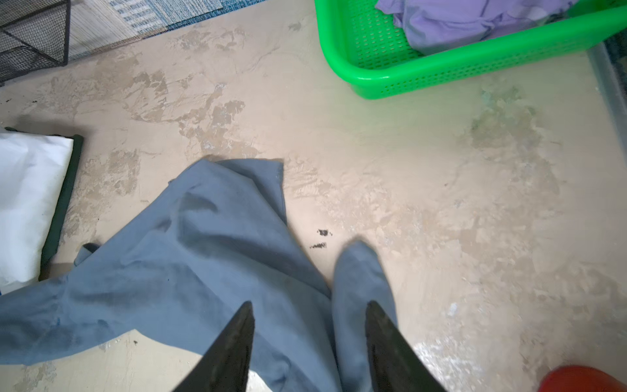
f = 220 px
[request] What's the camera's distance to the point at (567, 73)?
(1) 238.5 cm
(2) 56.6 cm
(3) 116.2 cm
(4) 27.6 cm
[reply] (4) 27.6 cm
[request] At what distance from the camera does the lavender t-shirt located at (475, 20) appear?
(1) 56.1 cm
(2) 26.1 cm
[reply] (2) 26.1 cm
[request] For the point at (221, 268) and the point at (266, 189), whose distance to the camera is larger?
(1) the point at (221, 268)
(2) the point at (266, 189)
[reply] (2) the point at (266, 189)
